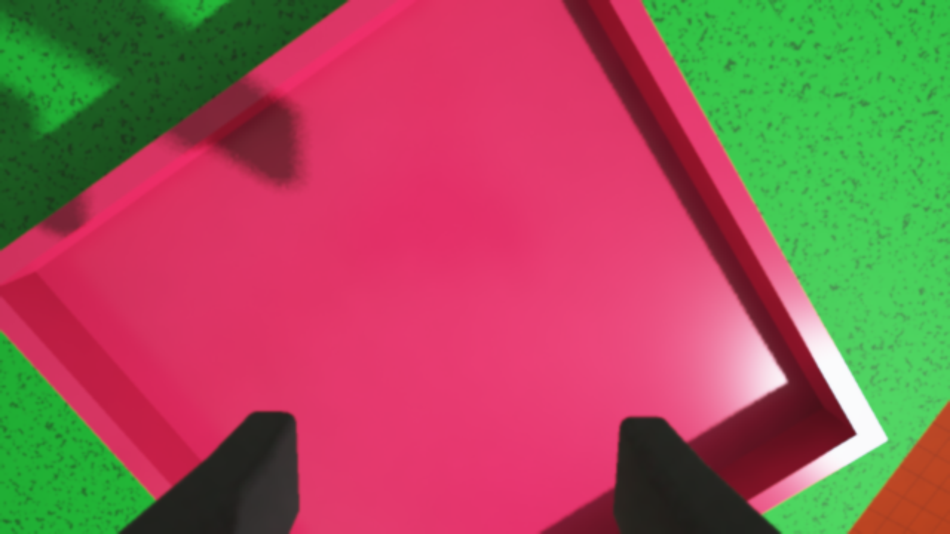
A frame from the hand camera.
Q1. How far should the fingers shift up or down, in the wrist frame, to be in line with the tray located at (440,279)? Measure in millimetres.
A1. 15 mm up

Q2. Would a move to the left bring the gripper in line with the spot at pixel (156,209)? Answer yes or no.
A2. yes

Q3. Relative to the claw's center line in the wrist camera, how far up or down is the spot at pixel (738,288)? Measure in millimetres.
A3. 11 mm up

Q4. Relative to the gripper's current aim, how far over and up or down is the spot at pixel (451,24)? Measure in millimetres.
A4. 2 mm left and 96 mm up

